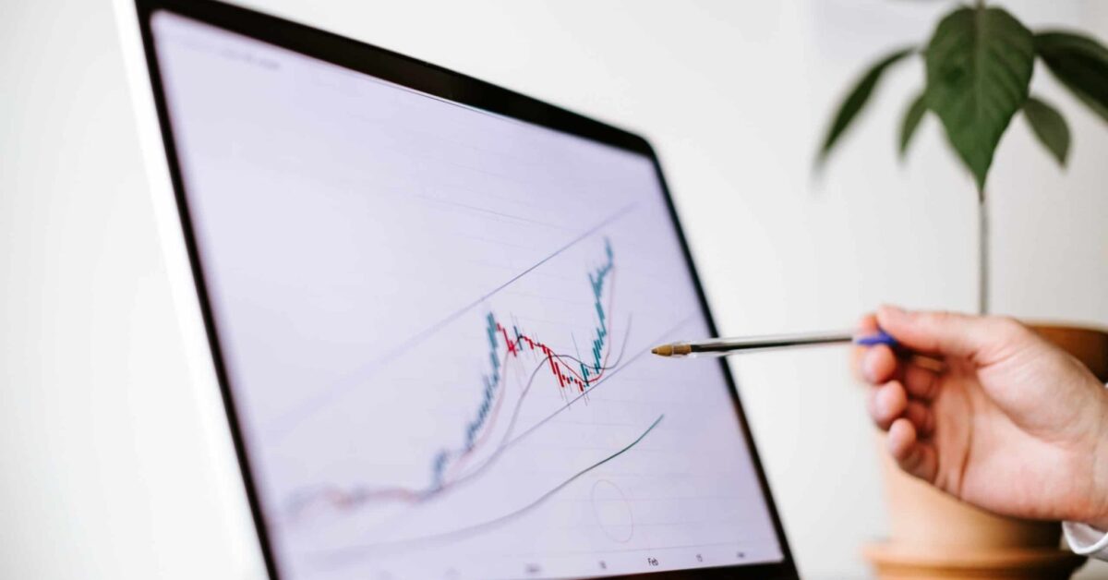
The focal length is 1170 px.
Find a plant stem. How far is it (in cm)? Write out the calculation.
Pixel: (981, 254)
Opposite edges: (981, 191), (982, 313)
Size in pixels = sqrt((982 - 981)**2 + (313 - 191)**2) = 122 px
Physical size ~ 8.1 cm
Depth = focal length * physical size / size in pixels = 1170 * 8.1 / 122 = 77.7 cm
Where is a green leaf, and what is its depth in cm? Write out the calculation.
Pixel: (977, 81)
Opposite edges: (977, 189), (984, 8)
Size in pixels = sqrt((984 - 977)**2 + (189 - 8)**2) = 181 px
Physical size ~ 10.4 cm
Depth = focal length * physical size / size in pixels = 1170 * 10.4 / 181 = 67.2 cm
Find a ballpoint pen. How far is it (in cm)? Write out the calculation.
Pixel: (768, 343)
Opposite edges: (653, 349), (894, 338)
Size in pixels = sqrt((894 - 653)**2 + (349 - 338)**2) = 241 px
Physical size ~ 12.1 cm
Depth = focal length * physical size / size in pixels = 1170 * 12.1 / 241 = 58.7 cm
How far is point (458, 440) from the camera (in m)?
0.48
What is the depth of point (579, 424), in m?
0.52
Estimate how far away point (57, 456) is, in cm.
61.9
